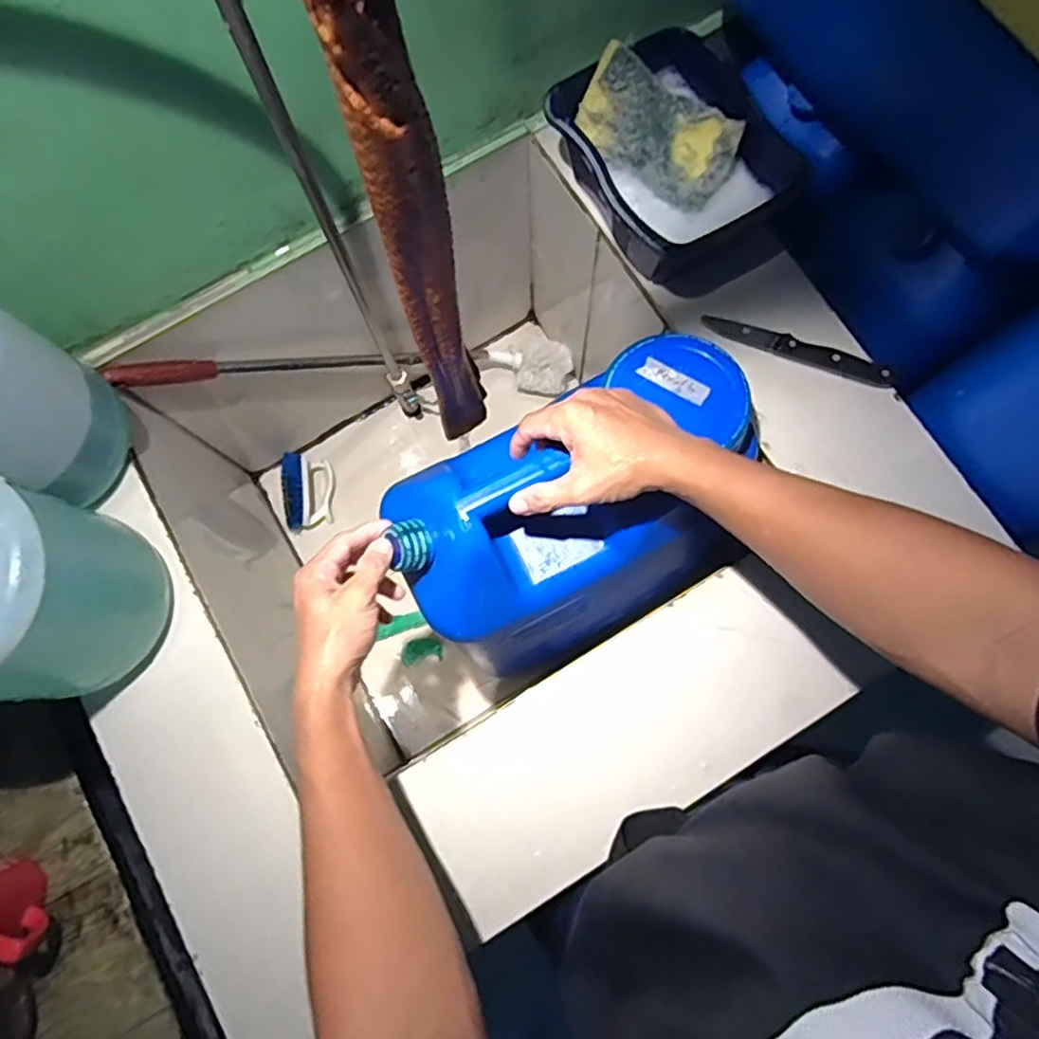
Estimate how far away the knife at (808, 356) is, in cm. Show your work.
Opposite edges: (700, 319), (893, 381)
Physical size across the view ~ 18.3 cm
Apparent size = sqrt((893 - 700)**2 + (381 - 319)**2) = 203 px
Focal length ~ 660 px
Depth = focal length * physical size / apparent size = 660 * 18.3 / 203 = 59.5 cm
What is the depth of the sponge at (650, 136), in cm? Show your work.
Opposite edges: (588, 84), (728, 178)
Physical size across the view ~ 15.0 cm
Apparent size = sqrt((728 - 588)**2 + (178 - 84)**2) = 169 px
Depth = focal length * physical size / apparent size = 660 * 15.0 / 169 = 58.6 cm
